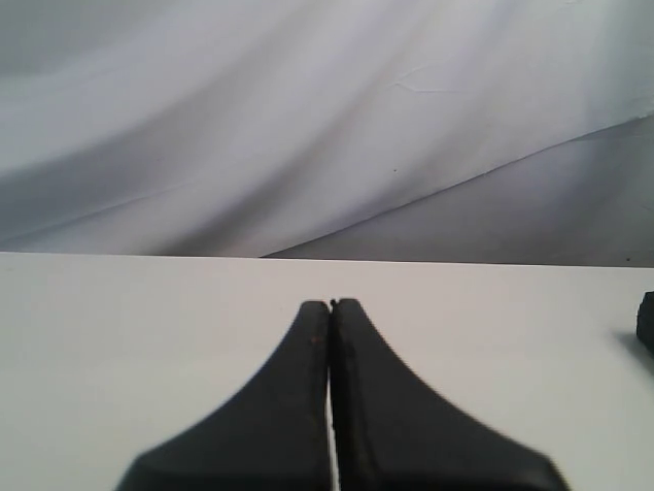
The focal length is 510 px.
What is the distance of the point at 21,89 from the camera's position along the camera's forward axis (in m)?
0.855

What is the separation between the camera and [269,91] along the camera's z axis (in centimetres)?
87.7

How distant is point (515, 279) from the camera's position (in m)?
0.689

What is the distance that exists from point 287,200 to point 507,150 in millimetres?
424

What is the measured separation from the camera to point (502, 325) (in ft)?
1.887

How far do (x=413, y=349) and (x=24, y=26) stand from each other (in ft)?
2.658

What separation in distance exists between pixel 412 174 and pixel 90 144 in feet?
1.914

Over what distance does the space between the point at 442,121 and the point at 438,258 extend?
0.912ft

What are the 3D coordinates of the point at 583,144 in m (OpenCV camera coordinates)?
(0.481, -0.189, 0.953)

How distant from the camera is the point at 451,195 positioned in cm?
98.0

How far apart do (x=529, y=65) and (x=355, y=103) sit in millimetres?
316

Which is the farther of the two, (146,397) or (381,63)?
(381,63)

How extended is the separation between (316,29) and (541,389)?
2.159ft

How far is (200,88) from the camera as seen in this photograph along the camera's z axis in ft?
2.844

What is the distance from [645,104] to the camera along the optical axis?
0.924 m

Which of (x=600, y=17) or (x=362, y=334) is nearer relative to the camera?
(x=362, y=334)

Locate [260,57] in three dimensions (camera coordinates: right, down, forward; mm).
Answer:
(-115, -322, 857)

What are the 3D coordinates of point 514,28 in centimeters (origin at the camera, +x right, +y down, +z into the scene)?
(32.6, -37.7, 87.3)

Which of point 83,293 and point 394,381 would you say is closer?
point 394,381

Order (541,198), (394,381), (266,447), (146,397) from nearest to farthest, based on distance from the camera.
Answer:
(266,447), (394,381), (146,397), (541,198)

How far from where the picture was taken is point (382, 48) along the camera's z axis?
869 mm

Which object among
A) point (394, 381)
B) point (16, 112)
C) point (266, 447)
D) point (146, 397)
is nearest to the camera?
point (266, 447)

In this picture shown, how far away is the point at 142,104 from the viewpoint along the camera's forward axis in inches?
34.26
